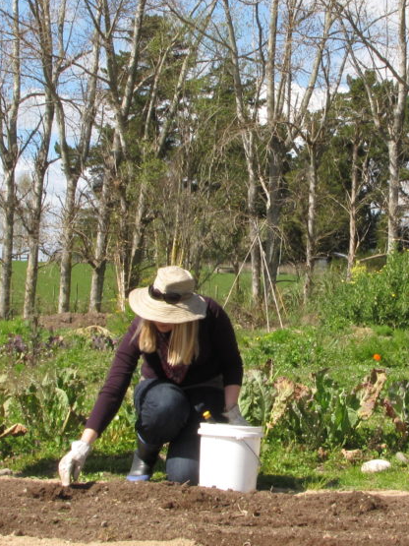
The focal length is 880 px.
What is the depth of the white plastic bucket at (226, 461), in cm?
399.6
